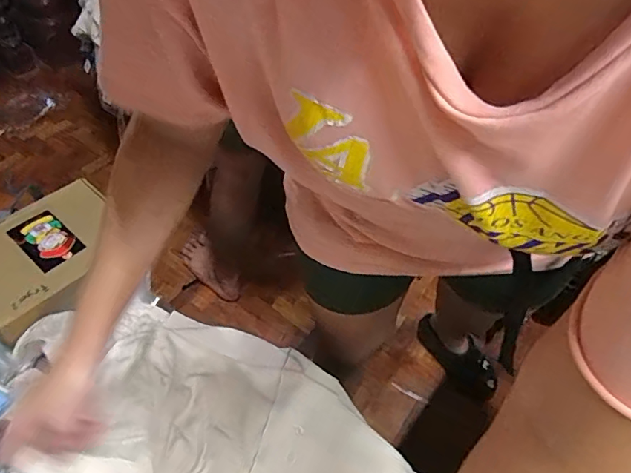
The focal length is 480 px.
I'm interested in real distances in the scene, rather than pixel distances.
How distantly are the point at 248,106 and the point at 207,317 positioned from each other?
1155 millimetres

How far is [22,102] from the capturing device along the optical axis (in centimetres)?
181.7

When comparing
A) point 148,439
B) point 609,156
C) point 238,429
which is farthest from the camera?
point 238,429

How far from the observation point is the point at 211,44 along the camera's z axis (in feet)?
0.833

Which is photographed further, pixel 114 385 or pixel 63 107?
pixel 63 107

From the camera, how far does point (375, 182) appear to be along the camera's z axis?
0.281 meters

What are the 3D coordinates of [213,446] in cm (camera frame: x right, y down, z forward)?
(-13.1, 26.7, 61.4)

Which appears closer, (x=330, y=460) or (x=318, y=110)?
(x=318, y=110)

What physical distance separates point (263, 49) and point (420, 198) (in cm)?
12.1

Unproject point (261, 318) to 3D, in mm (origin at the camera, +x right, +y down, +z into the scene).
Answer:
(-159, 236, 1390)

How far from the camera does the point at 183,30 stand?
25.2 cm

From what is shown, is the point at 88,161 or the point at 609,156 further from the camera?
the point at 88,161

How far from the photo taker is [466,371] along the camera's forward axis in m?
1.372

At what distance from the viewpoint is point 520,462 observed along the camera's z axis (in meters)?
0.297

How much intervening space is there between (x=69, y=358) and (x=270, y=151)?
0.833 ft

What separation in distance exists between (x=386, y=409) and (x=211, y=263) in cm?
61.9

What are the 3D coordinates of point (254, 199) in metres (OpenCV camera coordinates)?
(-0.154, -0.094, 1.192)

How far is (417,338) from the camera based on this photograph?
4.481 ft

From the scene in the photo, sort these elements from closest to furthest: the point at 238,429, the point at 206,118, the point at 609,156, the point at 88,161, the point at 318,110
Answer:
1. the point at 609,156
2. the point at 318,110
3. the point at 206,118
4. the point at 238,429
5. the point at 88,161

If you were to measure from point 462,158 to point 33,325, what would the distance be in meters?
0.749

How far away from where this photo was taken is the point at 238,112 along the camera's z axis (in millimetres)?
307

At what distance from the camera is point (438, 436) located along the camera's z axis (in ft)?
4.322

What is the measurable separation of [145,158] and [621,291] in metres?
0.348
